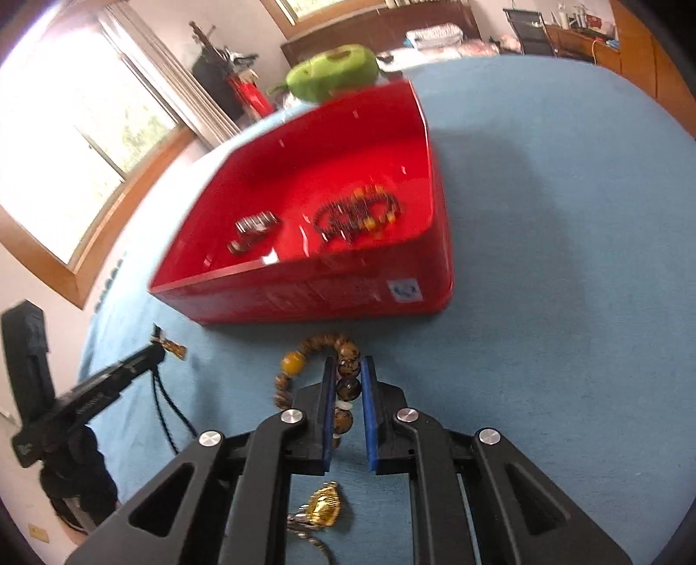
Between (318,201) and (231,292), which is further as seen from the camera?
(318,201)

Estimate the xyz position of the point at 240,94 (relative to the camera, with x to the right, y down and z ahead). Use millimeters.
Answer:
(-916, -1730, 1672)

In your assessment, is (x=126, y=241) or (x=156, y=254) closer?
(x=156, y=254)

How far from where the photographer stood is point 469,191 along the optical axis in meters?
0.183

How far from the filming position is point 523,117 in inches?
7.83

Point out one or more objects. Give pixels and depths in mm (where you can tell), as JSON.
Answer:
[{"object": "green plush toy", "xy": [333, 71], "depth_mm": 354}, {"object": "dark bead string", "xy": [359, 214]}, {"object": "red box", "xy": [305, 294], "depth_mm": 146}, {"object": "brown bead bracelet", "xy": [344, 377]}, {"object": "gold pendant", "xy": [323, 506], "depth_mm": 115}]

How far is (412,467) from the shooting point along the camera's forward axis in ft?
0.214

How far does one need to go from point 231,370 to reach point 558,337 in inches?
8.97

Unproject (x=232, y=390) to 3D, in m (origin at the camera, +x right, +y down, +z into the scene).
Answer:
(-0.090, 0.074, 0.185)

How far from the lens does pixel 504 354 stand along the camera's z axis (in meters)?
0.122

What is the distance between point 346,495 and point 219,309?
157 millimetres

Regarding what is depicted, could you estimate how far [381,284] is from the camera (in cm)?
12.7

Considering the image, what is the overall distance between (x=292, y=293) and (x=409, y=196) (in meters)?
0.128

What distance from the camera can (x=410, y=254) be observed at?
0.348 feet

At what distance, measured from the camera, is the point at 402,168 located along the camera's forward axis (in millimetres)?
228

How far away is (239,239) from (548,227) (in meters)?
0.301

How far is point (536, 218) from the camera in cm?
14.7

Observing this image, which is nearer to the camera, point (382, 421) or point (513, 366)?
point (382, 421)
